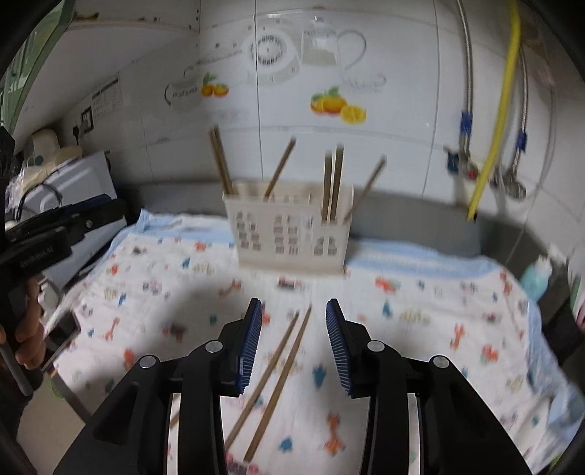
I'm trying to figure out if the surface at column 383, row 189 or the soft printed cloth at column 420, row 329 is closer to the camera. Which?

The soft printed cloth at column 420, row 329

What's the camera's distance to the white plastic holder at column 289, row 234? Roughly is fine.

Approximately 0.34 m

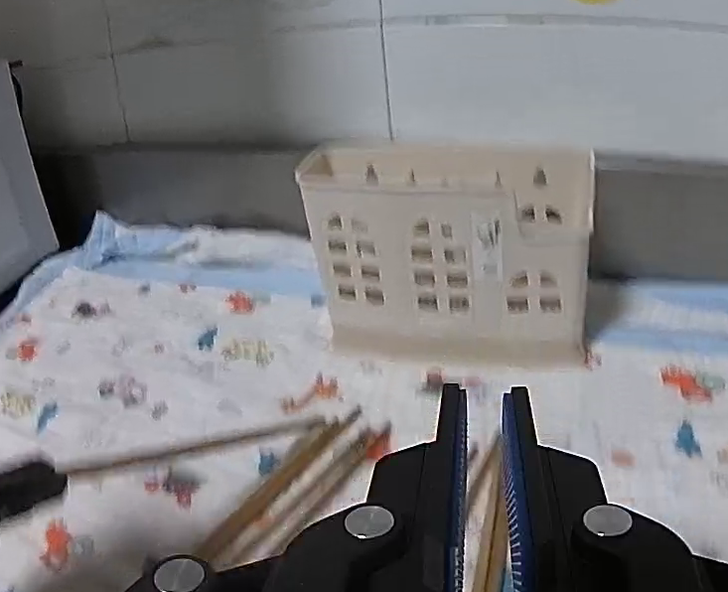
I'm trying to figure out if the caddy at column 449, row 262 or the chopstick at column 482, row 588 is closer to the camera. Which?

The chopstick

What's the camera's distance to the surface at column 341, row 89? Roughly is fine.

Approximately 0.53 m

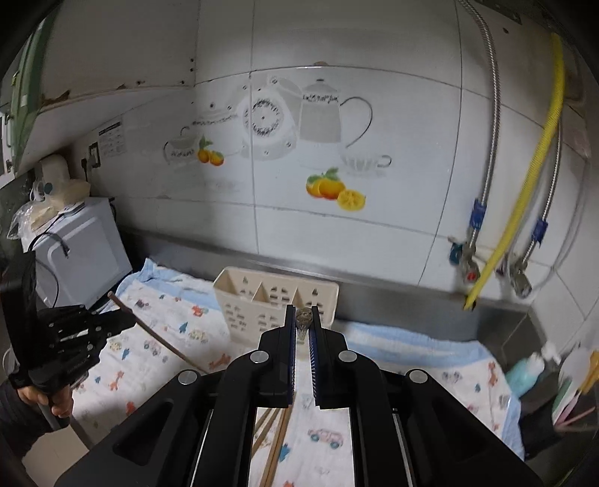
I'm trying to figure out if the surface at column 180, row 411 or the surface at column 102, row 239 is closer to the camera. Which?

The surface at column 180, row 411

What's the camera's distance to the surface at column 345, row 280? Roughly is fine.

Approximately 0.42 m

